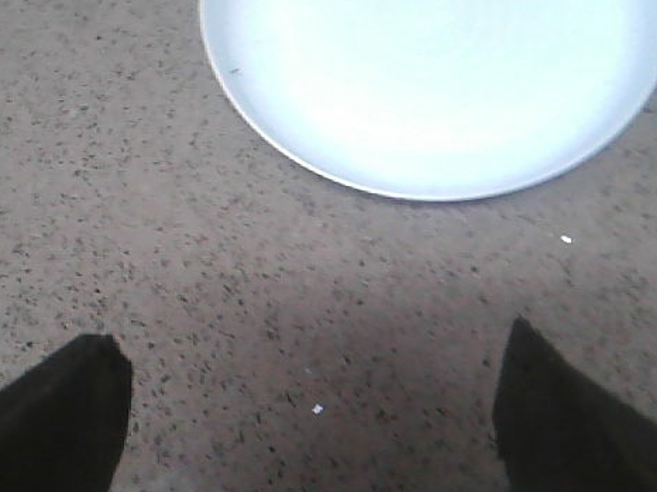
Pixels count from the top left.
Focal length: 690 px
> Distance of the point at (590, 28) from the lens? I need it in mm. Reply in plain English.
The point at (590, 28) appears at a camera distance of 285 mm.
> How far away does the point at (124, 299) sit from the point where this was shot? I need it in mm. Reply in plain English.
The range from the camera to the point at (124, 299) is 261 mm.
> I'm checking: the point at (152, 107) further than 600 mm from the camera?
nope
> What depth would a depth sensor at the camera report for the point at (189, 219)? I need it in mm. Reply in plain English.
The z-distance from the camera to the point at (189, 219) is 271 mm.
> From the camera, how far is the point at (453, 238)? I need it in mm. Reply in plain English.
Along the camera's viewing axis, the point at (453, 238) is 261 mm out.
